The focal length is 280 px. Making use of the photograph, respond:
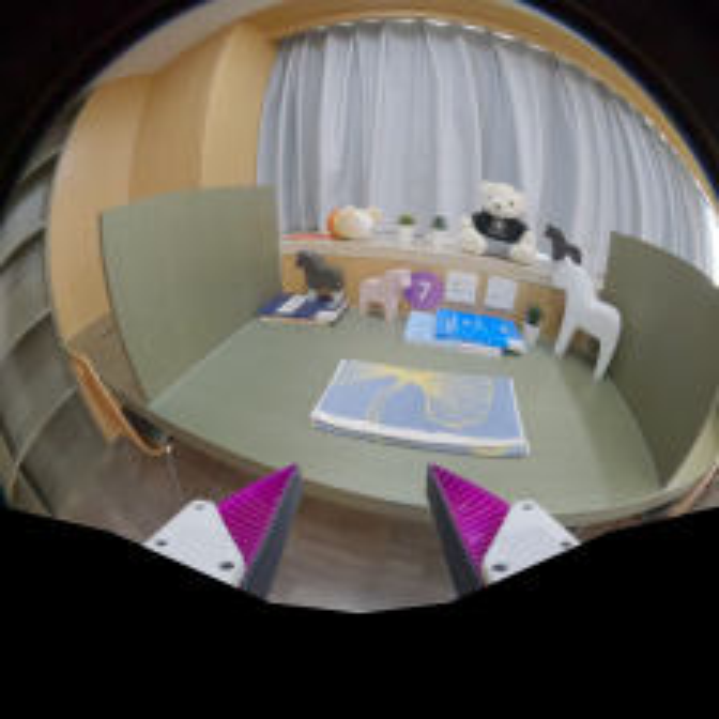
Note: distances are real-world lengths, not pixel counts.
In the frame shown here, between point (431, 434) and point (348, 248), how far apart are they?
0.60 m

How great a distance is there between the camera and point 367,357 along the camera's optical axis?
61.2cm

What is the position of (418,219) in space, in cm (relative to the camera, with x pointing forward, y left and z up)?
(111.4, -25.9, 61.1)

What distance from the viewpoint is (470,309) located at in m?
0.77

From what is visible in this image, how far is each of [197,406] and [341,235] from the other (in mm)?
658

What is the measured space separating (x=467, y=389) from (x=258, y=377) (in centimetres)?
40.8

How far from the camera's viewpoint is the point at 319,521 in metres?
0.94

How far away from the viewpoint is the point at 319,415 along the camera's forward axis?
1.430 ft

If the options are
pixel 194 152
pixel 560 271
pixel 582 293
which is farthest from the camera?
pixel 194 152

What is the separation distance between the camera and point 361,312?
0.82 meters

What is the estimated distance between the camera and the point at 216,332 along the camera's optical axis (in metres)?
0.63

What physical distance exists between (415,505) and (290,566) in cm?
77.1

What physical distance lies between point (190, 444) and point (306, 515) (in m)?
0.71

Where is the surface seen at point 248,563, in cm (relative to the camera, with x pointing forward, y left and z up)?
(6.6, 3.6, -6.6)

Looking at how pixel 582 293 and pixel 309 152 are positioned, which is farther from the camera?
pixel 309 152

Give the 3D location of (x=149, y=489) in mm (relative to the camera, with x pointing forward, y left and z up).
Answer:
(940, 1021, -634)

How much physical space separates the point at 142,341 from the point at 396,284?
60.7 centimetres

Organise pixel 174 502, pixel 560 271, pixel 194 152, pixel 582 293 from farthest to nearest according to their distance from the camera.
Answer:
pixel 174 502 → pixel 194 152 → pixel 560 271 → pixel 582 293

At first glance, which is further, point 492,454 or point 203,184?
point 203,184

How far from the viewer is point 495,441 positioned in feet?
1.24

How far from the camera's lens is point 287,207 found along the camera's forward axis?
116.8 centimetres

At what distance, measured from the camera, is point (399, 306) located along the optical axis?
2.708 ft

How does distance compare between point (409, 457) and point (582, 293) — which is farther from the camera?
point (582, 293)
